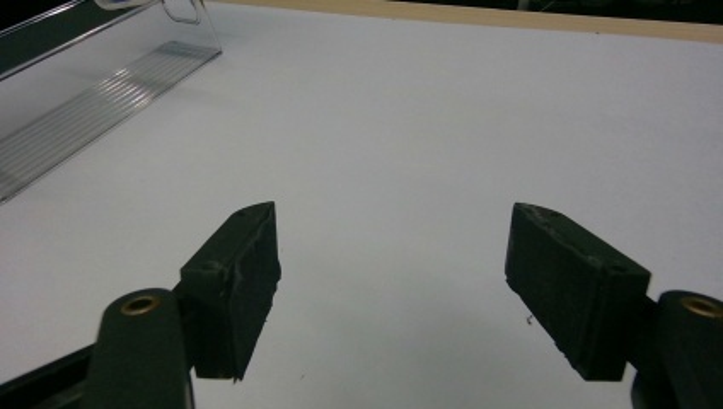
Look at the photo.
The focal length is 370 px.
Of the spot at pixel column 318, row 353 and the spot at pixel column 241, row 97, the shallower in depth is the spot at pixel column 318, row 353.
Between the spot at pixel column 669, row 282 and the spot at pixel column 393, row 51, the one closer to the camera is the spot at pixel column 669, row 282.
The long ribbed tray seen at column 86, row 94 is at a depth of 37.8 cm.
Relative to the camera, the spot at pixel column 312, row 169 sits at a depth of 26.0 cm.
As the crow flies, the spot at pixel column 669, row 282 to the long ribbed tray seen at column 86, row 94 is 49.8 cm.
